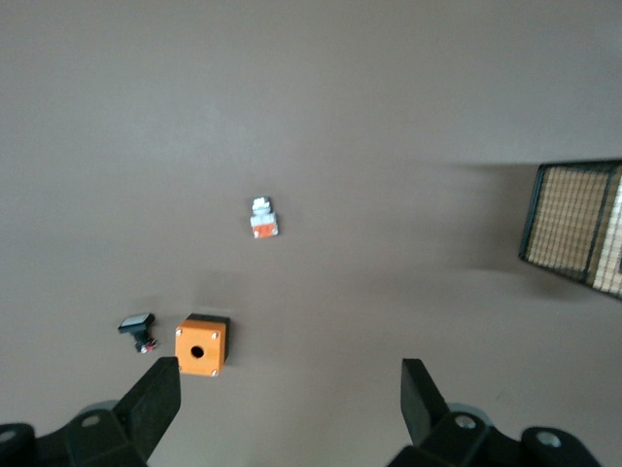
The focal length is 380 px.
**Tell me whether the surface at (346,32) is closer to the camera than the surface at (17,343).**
Yes

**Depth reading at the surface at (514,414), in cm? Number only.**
66.4

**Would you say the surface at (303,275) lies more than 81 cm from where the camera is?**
No

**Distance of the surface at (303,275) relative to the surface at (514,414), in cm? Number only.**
45.1

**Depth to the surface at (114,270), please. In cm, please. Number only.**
64.5

